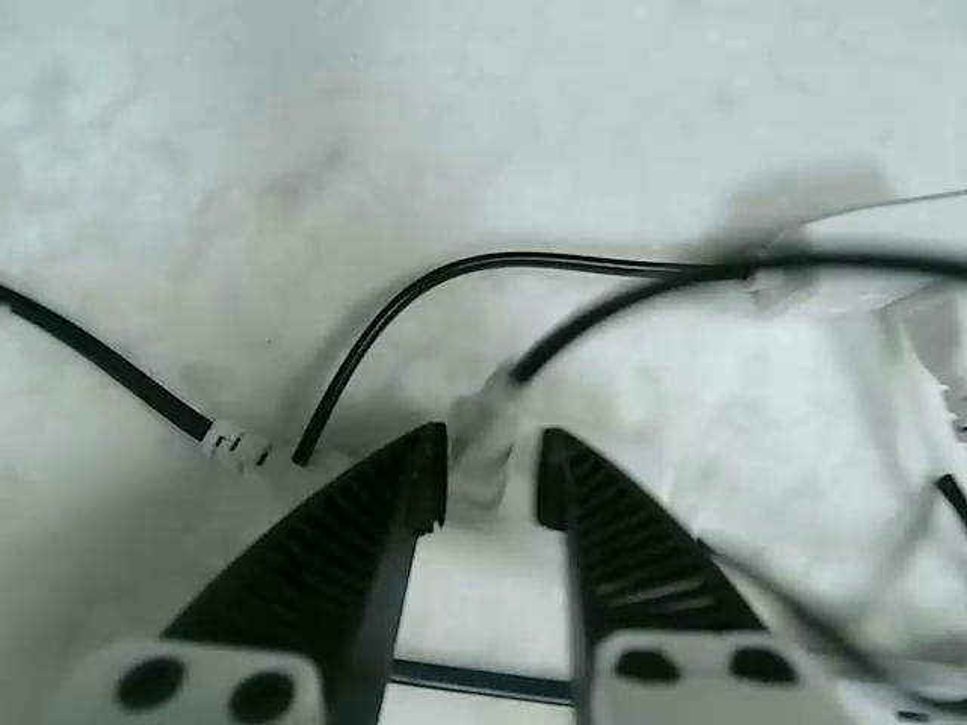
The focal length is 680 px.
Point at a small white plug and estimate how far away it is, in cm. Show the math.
Pixel: (485, 419)
Edges: (466, 504), (492, 374)
Size in the image = √((492 - 466)² + (504 - 374)²) = 133 px
Actual size ≈ 3.3 cm
Depth = focal length × actual size / size in the image = 680 × 3.3 / 133 = 16.9 cm
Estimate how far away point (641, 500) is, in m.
0.11
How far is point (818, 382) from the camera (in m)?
0.18
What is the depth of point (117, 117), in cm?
17.5
